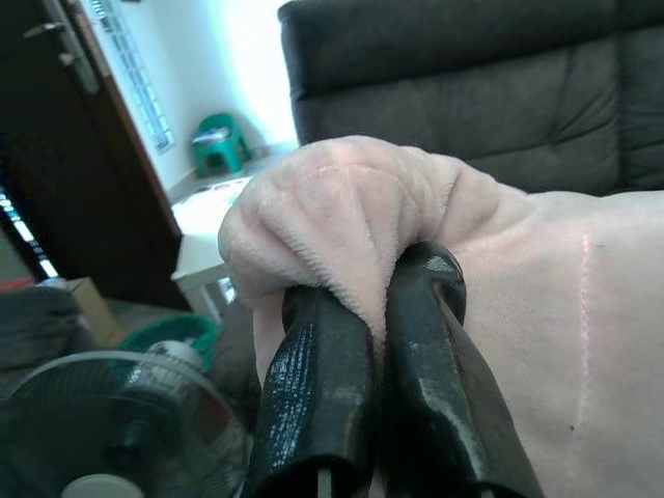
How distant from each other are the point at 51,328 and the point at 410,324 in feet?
2.787

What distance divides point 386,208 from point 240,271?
33 mm

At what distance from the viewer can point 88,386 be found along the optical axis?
0.535 metres

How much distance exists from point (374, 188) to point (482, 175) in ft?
0.192

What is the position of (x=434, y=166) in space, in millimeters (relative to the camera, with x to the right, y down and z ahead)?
(26, -21, 113)

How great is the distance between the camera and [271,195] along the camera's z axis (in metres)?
0.081

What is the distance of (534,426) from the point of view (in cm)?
9.1

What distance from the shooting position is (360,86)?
896mm

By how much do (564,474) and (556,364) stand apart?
22 millimetres

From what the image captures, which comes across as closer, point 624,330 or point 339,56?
point 624,330

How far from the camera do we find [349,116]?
890mm

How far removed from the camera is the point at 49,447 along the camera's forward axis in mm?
557

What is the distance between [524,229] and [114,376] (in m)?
0.573

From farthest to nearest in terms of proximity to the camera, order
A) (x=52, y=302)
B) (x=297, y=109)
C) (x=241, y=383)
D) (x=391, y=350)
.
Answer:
(x=297, y=109), (x=52, y=302), (x=241, y=383), (x=391, y=350)

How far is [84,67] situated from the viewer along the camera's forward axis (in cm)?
120.2

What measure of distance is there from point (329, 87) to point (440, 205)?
0.865 m

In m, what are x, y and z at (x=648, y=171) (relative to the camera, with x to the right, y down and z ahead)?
(0.642, -0.150, 0.860)

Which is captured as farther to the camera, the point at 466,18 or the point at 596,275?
the point at 466,18

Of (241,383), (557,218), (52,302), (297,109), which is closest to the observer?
(557,218)

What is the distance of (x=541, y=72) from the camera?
85.5 centimetres

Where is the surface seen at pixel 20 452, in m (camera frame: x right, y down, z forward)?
(-0.429, 0.283, 0.564)

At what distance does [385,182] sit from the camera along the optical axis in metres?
0.081
